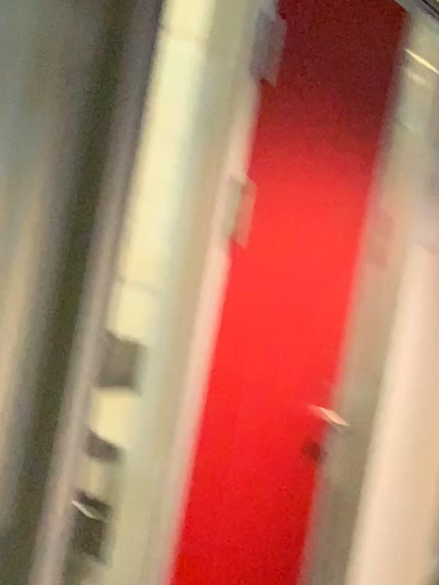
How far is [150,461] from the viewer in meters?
2.21

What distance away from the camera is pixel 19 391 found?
4.80 ft

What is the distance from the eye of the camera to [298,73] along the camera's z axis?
8.23ft

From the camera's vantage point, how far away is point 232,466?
2671 mm

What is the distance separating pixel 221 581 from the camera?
2765 millimetres

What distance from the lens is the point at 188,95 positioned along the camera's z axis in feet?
6.69

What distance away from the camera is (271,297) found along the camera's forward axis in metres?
2.66

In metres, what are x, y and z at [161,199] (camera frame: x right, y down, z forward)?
(-0.10, -0.16, 2.04)

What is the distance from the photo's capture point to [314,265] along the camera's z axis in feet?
9.76

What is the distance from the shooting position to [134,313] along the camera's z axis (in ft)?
6.78
